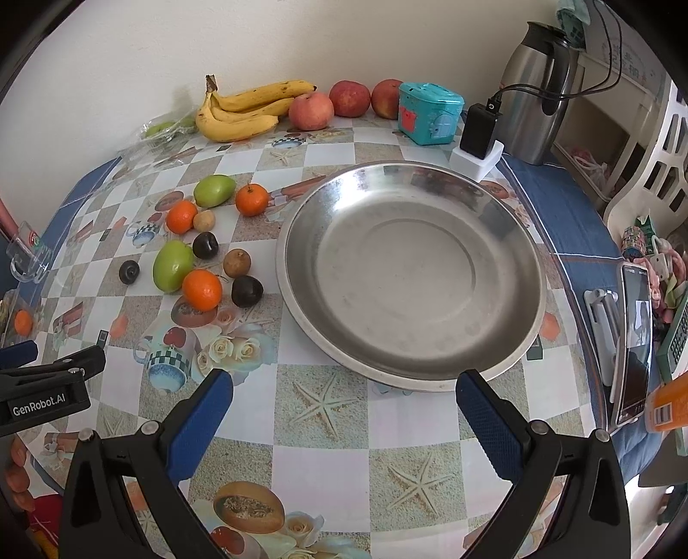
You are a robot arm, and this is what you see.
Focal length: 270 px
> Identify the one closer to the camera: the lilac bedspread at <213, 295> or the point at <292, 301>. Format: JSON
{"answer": null}
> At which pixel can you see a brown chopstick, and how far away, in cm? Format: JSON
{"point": null, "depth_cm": null}
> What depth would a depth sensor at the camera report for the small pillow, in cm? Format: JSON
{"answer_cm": null}
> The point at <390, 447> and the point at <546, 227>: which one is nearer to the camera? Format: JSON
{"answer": "point at <390, 447>"}
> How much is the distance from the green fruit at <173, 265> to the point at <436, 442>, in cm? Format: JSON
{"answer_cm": 26.0}
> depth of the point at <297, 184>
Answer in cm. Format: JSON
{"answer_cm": 29.1}
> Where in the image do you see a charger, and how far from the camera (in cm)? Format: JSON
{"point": [478, 133], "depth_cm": 24.7}
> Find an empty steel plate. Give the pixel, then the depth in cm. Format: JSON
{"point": [409, 275], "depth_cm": 22.5}
